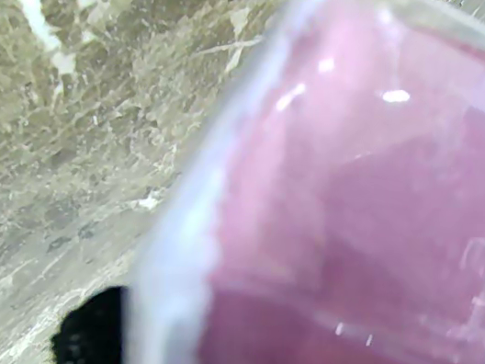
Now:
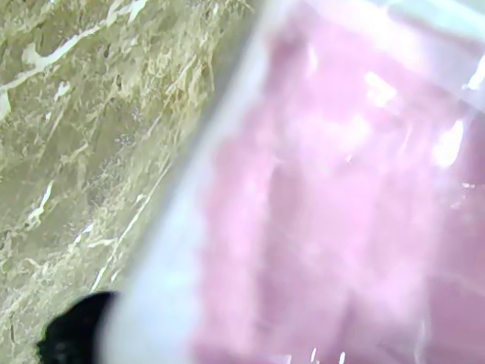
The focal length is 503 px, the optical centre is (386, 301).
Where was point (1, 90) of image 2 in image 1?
[241, 48]
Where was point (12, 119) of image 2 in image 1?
[235, 76]
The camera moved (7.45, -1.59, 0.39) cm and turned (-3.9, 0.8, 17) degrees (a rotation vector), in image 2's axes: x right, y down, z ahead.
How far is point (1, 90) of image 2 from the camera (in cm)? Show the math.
Match in image 1: (241, 48)
Lens distortion: small
With the camera's turn undone = (241, 48) rotated by (3.9, -0.8, -17) degrees = (153, 60)
Disparity in x = 153 − 1 = 152 px
Pixels from centre = 153 − 386 = -233 px
Depth = (focal length × move right − pixels from centre × move ahead) / disparity = (503 × 7.45 − (-233) × 0.39) / 152 = (3747.35 − (-90.87)) / 152 = 3838.22 / 152 = 25.3 cm
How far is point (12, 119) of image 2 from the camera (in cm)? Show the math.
Match in image 1: (235, 76)
Lens distortion: small
With the camera's turn undone = (235, 76) rotated by (3.9, -0.8, -17) degrees = (156, 91)
Disparity in x = 156 − 12 = 144 px
Pixels from centre = 156 − 386 = -230 px
Depth = (focal length × move right − pixels from centre × move ahead) / disparity = (503 × 7.45 − (-230) × 0.39) / 144 = (3747.35 − (-89.7)) / 144 = 3837.05 / 144 = 26.6 cm
